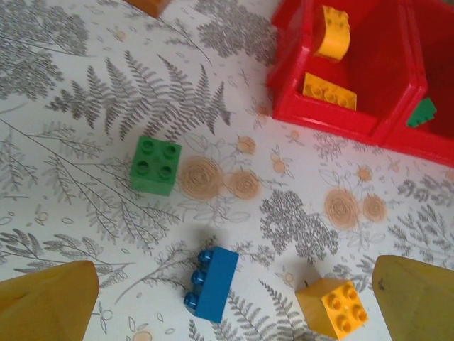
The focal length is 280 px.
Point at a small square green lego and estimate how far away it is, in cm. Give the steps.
Location: (154, 163)
Endpoints: (132, 161), (176, 172)
Size in pixels = √((176 - 132)² + (172 - 161)²) = 45 px
Actual size ≈ 3.1 cm
Depth = focal length × actual size / size in pixels = 280 × 3.1 / 45 = 19.3 cm
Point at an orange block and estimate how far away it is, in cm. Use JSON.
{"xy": [330, 303], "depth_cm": 20.2}
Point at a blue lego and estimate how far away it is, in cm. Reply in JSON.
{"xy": [211, 280], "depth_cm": 19.0}
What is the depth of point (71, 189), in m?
0.211
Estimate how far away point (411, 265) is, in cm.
8.0
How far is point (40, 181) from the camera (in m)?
0.206
